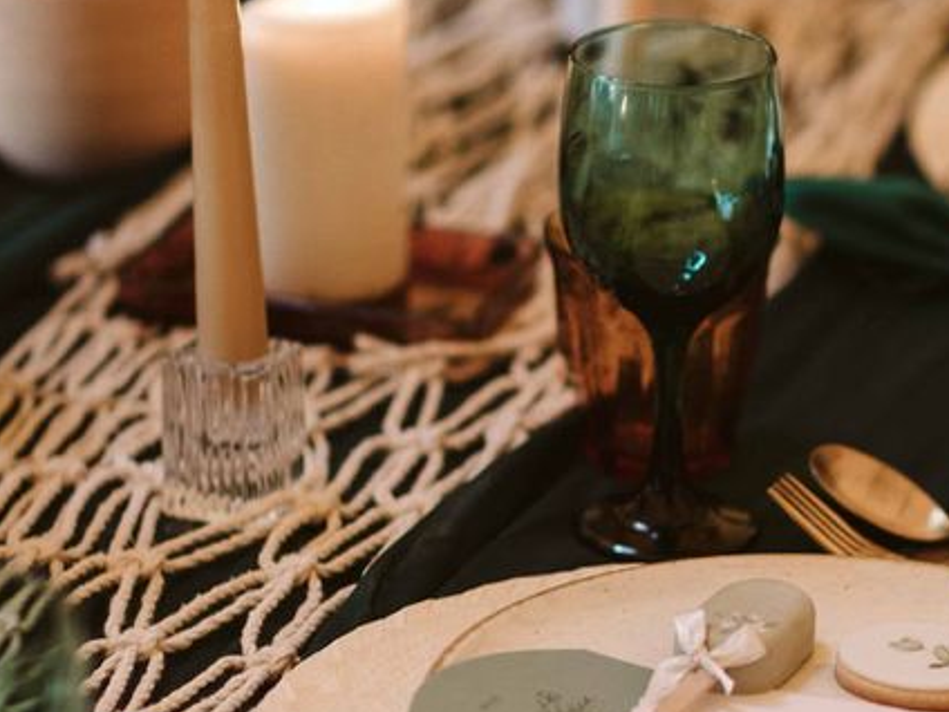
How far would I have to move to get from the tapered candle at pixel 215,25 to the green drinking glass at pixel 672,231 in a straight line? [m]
I get 0.168 metres.
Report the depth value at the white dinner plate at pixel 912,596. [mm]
It's 1196 millimetres away.
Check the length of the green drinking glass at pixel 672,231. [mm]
172 millimetres, roughly.
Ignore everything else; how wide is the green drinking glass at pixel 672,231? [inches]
Around 2.7 inches, I'd say.
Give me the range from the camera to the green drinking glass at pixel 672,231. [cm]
About 121.2 centimetres from the camera.
